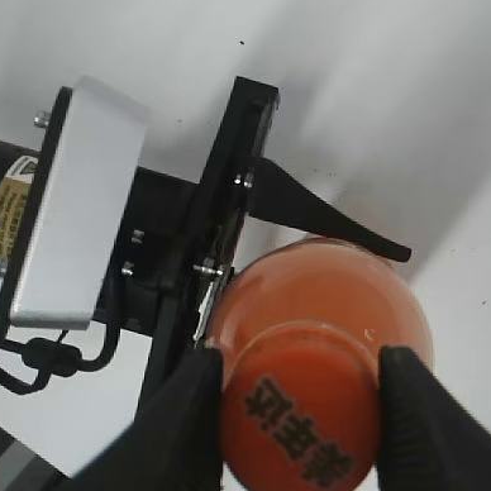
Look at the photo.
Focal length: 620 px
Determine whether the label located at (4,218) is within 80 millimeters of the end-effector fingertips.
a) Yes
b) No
b

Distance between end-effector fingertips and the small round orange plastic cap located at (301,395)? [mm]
17 millimeters

